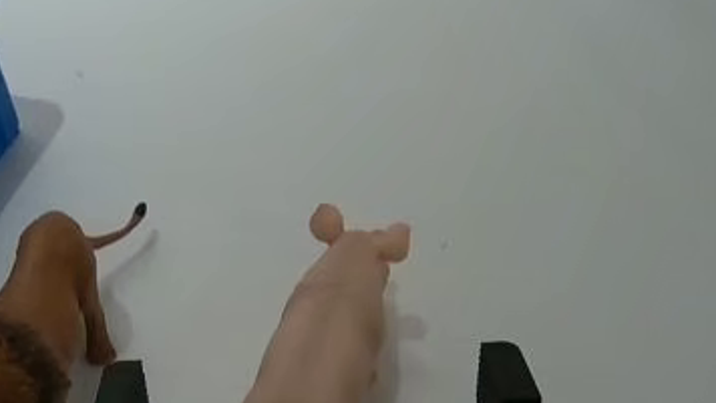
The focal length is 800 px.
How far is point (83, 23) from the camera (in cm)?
39.4
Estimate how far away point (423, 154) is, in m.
0.320
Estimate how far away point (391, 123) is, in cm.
33.3
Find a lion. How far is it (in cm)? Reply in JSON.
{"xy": [23, 337], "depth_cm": 19.2}
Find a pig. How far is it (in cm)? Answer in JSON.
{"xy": [324, 341], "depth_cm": 21.1}
